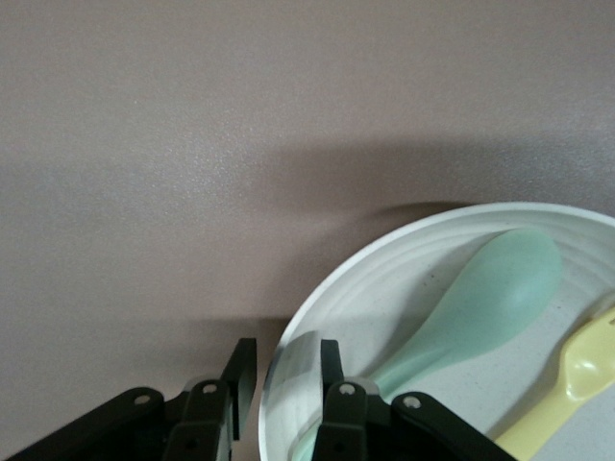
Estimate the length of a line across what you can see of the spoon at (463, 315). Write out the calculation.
Real size: about 2.9 cm
Edges: (443, 298), (498, 346)
Size in the image = sqrt((498 - 443)^2 + (346 - 298)^2) = 73 px
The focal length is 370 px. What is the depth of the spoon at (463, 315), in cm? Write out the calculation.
Depth = focal length * real size / size in the image = 370 * 2.9 / 73 = 14.7 cm
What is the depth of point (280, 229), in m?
0.169
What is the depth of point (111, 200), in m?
0.170
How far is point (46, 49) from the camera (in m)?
0.161
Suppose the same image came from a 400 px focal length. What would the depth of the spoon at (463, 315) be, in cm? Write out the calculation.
Depth = focal length * real size / size in the image = 400 * 2.9 / 73 = 15.9 cm
